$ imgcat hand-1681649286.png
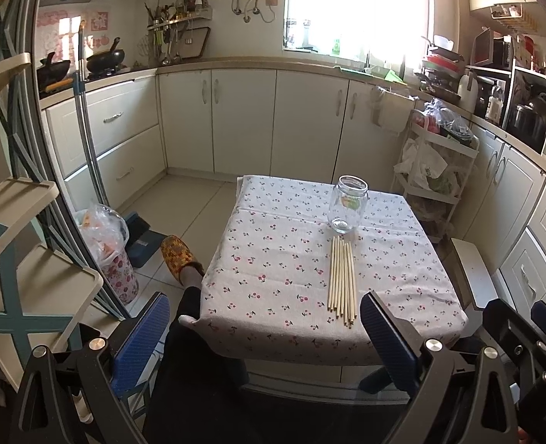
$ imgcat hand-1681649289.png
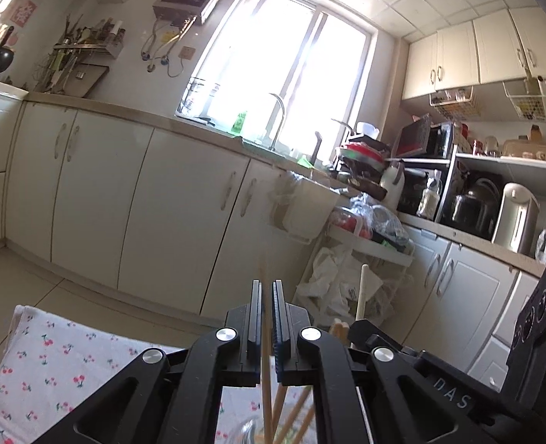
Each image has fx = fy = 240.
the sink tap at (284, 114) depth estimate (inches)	47.9
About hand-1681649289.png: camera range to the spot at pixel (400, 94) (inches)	55.3
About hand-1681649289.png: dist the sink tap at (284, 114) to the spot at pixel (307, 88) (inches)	16.5
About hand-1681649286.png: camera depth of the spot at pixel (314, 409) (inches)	21.0
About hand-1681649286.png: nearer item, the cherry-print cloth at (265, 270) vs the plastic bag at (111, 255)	cherry-print cloth
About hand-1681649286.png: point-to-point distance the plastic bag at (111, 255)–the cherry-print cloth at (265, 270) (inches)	21.2
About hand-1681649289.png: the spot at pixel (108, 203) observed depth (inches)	28.2
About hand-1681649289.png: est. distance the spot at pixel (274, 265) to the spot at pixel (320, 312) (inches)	10.5
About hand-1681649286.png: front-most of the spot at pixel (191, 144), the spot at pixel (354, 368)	spot at pixel (354, 368)
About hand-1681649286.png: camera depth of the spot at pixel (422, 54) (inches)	45.6
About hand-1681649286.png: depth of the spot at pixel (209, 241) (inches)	42.8
